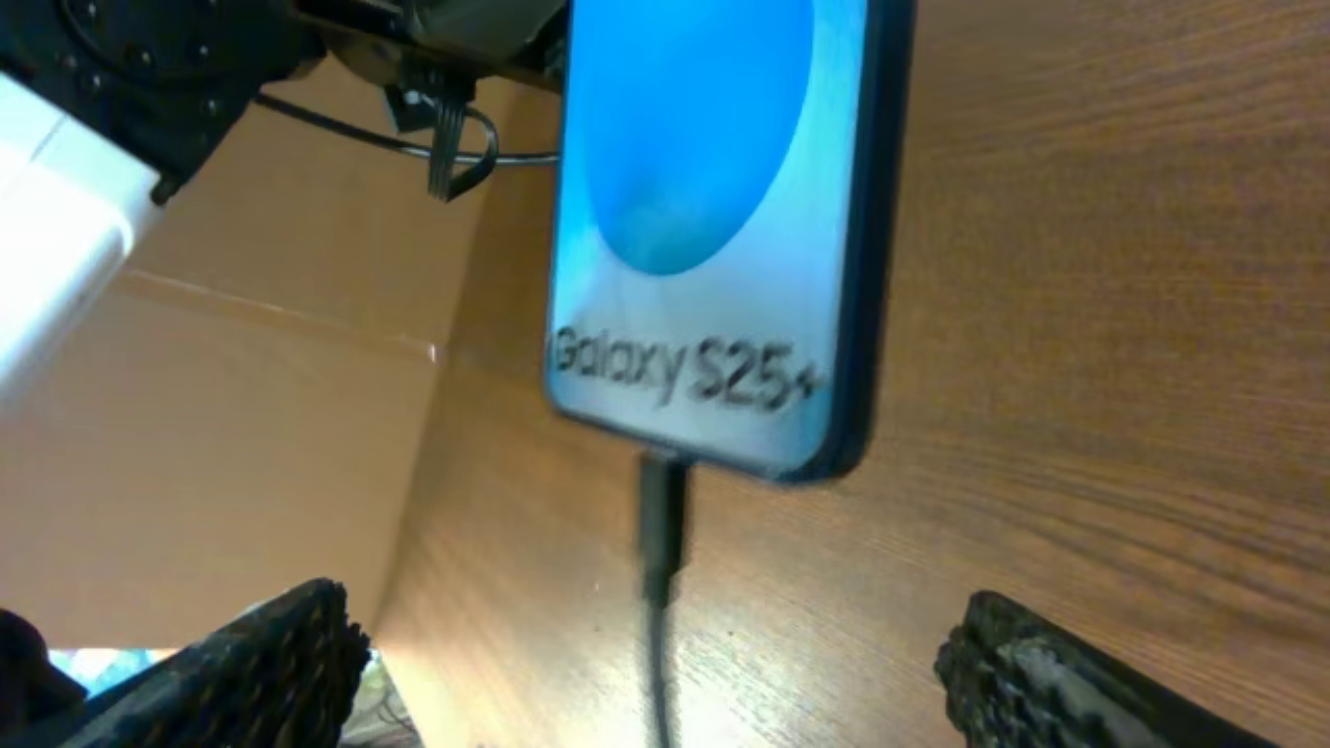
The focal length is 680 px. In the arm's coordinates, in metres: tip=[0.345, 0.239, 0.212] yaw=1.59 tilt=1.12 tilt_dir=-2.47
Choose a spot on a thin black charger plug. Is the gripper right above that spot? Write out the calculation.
Thin black charger plug: pixel (663, 518)
Spot straight below the gripper: (1185, 632)
Gap right in the image ≈ -0.013 m
Gap up in the image ≈ 0.017 m
Image right, in the arm's axes = (cos(yaw), sin(yaw)) = (cos(1.59), sin(1.59)) = (-0.019, 1.000)
Image up, in the arm's axes = (-sin(yaw), cos(yaw)) = (-1.000, -0.019)
Move = gap right × image right + gap up × image up = -0.013 × (-0.019, 1.000) + 0.017 × (-1.000, -0.019) = (-0.017, -0.013) m
Target = tip + move = (0.345, 0.239) + (-0.017, -0.013) = (0.328, 0.226) m
Distance to move = √((-0.017)² + (-0.013)²) = 0.021 m
Lined up (within 0.02 m)? 0.021 ≥ 0.02, so no
